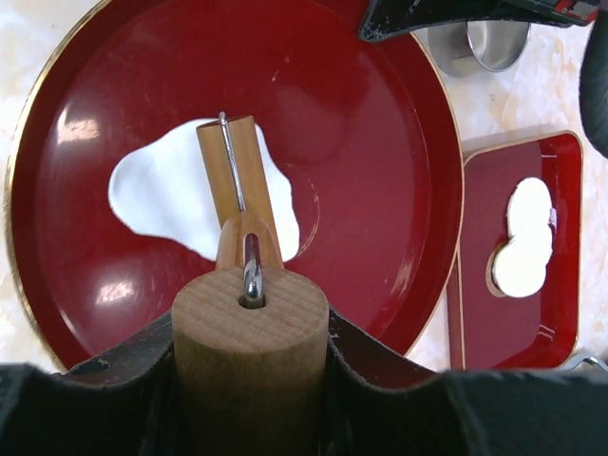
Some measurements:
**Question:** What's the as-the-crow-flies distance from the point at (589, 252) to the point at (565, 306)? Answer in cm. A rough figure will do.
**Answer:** 7

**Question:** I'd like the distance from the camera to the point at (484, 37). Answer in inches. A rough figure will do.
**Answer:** 14

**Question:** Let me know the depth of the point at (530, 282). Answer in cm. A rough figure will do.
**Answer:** 41

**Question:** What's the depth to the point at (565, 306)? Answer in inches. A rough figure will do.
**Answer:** 18

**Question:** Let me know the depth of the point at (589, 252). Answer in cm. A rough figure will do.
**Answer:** 48

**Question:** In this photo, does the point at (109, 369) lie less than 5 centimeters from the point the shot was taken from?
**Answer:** no

